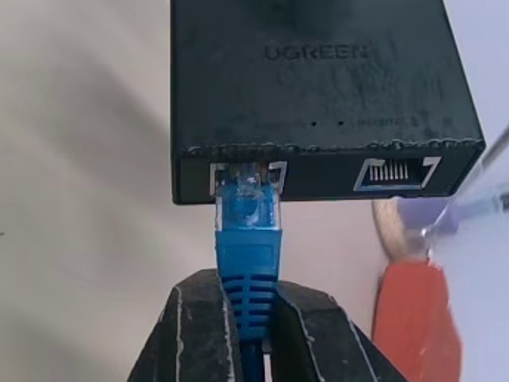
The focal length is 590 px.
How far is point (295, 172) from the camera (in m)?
0.115
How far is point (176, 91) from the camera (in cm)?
11.5
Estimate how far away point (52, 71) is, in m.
0.249
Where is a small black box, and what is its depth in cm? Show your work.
Pixel: (329, 77)
Edge pixels: (172, 90), (467, 81)
Span in the image = √((467 - 172)² + (90 - 81)²) = 295 px
True span ≈ 5.9 cm
Distance = focal length · true span / span in the image = 590 · 5.9 / 295 = 11.8 cm
